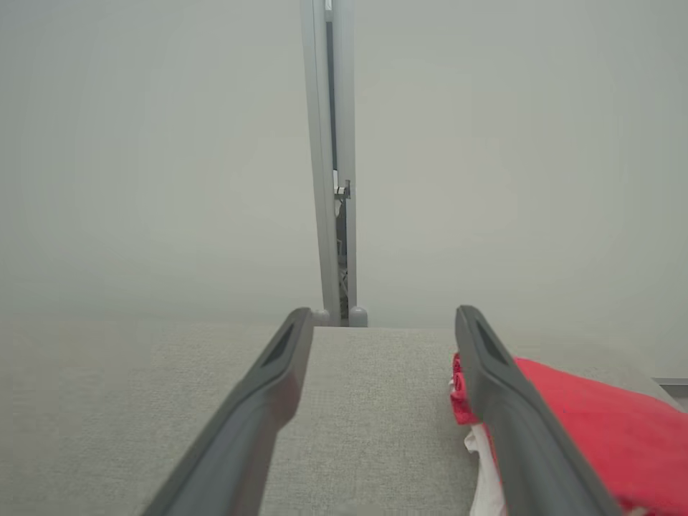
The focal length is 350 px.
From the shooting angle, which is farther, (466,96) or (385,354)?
(466,96)

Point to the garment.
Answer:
(609, 423)

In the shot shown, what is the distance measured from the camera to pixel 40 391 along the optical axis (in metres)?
0.36

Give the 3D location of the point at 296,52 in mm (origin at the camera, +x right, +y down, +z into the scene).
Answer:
(-78, -343, 626)

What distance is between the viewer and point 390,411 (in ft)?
0.94

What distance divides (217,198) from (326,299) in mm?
284

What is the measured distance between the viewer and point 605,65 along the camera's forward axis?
1.826 feet

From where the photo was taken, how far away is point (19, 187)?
72.9cm

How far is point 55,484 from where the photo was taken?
246 mm

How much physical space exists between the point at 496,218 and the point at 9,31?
3.004ft

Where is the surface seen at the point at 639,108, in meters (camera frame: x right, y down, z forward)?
(0.505, -0.258, 0.566)

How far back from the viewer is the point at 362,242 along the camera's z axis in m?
0.70

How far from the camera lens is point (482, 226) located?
663 mm

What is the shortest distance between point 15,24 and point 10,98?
12.4 centimetres

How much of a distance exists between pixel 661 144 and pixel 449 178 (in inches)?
14.89

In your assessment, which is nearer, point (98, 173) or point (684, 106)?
point (684, 106)

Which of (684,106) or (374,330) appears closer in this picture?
(374,330)

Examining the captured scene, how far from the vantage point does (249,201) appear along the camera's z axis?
697mm
